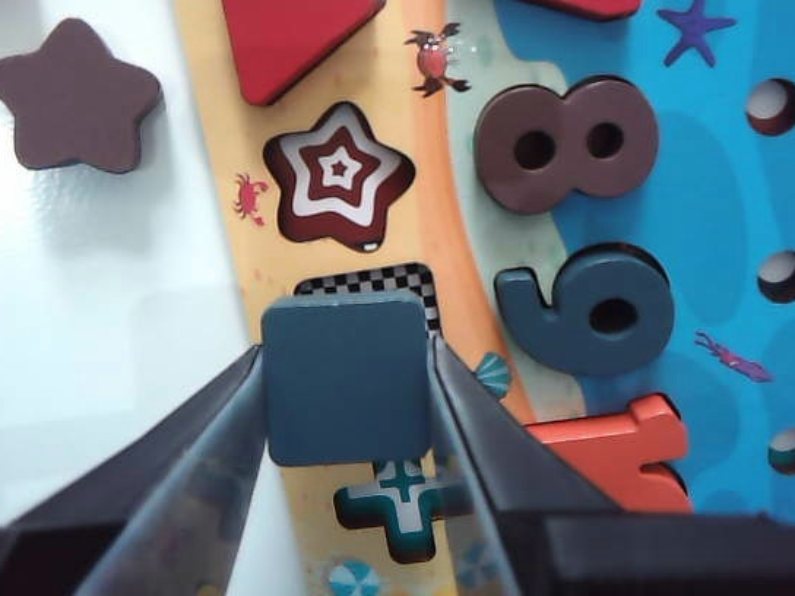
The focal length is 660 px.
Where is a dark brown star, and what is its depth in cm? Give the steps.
Location: (78, 102)
Endpoints: (15, 136), (147, 70)
Apparent span = sqrt((147 - 15)^2 + (136 - 70)^2) = 148 px
Real span ≈ 3.2 cm
Depth = focal length * real span / apparent span = 660 * 3.2 / 148 = 14.3 cm
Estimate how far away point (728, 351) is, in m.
0.165
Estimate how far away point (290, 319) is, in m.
0.106
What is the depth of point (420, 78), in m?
0.155
